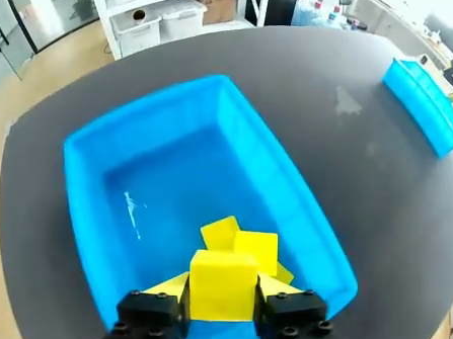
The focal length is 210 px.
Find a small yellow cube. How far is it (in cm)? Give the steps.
Position in the image: (219, 233)
Opposite edges: (205, 241), (239, 230)
Apparent size = sqrt((239 - 205)^2 + (241 - 230)^2) = 36 px
Real size ≈ 2.9 cm
Depth = focal length * real size / apparent size = 210 * 2.9 / 36 = 16.9 cm
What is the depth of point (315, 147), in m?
0.245
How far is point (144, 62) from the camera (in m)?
0.294
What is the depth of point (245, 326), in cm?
16.8
